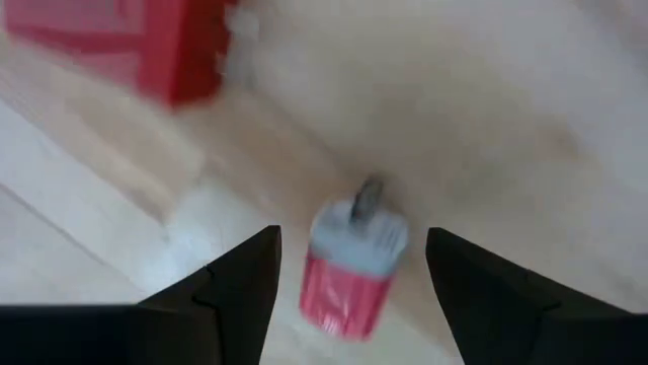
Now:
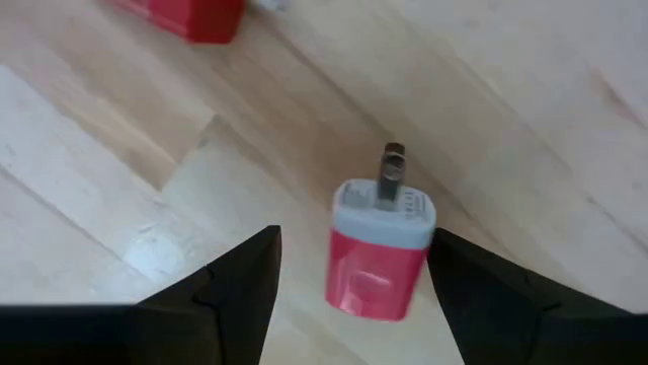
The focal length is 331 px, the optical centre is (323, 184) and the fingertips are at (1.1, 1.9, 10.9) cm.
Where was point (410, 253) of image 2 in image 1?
[378, 274]
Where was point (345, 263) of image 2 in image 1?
[320, 281]
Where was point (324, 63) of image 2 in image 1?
[299, 115]
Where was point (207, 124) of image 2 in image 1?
[200, 166]
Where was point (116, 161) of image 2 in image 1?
[123, 199]
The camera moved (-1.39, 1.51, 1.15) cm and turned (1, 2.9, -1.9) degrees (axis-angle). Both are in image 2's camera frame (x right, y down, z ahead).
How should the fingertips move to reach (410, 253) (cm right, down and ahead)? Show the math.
Match in image 1: (378, 274)
Lens distortion: small
Without the rotation = (378, 274) rotated by (-1, -2.9, 1.9) degrees = (358, 281)
Disparity in x = 358 − 410 = -52 px
Pixels from centre = 358 − 323 = 35 px
Depth = (focal length × move right − pixels from centre × move ahead) / disparity = (331 × (-1.39) − 35 × 1.15) / (-52) = (-460.09 − 40.25) / (-52) = -500.34 / (-52) = 9.6 cm
Right of the camera = (x − centre x) × depth / focal length = (410 − 323) × 9.6 / 331 = 2.5 cm
Down from the camera = (y − centre y) × depth / focal length = (253 − 184) × 9.6 / 331 = 2.0 cm
Offset = (right, down, depth) − fingertips = (2.5, 2.0, 9.6) − (1.1, 1.9, 10.9) = (1.4, 0.1, -1.3) cm
Between the fingers? yes
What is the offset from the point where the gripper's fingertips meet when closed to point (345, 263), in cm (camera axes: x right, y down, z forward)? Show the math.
Match in image 1: (320, 281)
Lens distortion: small
Without the rotation = (320, 281) rotated by (-1, -2.9, 1.9) degrees = (300, 287)
Disparity in x = 300 − 345 = -45 px
Pixels from centre = 300 − 323 = -23 px
Depth = (focal length × move right − pixels from centre × move ahead) / disparity = (331 × (-1.39) − (-23) × 1.15) / (-45) = (-460.09 − (-26.45)) / (-45) = -433.64 / (-45) = 9.6 cm
Right of the camera = (x − centre x) × depth / focal length = (345 − 323) × 9.6 / 331 = 0.6 cm
Down from the camera = (y − centre y) × depth / focal length = (263 − 184) × 9.6 / 331 = 2.3 cm
Offset = (right, down, depth) − fingertips = (0.6, 2.3, 9.6) − (1.1, 1.9, 10.9) = (-0.5, 0.4, -1.3) cm
Between the fingers? yes
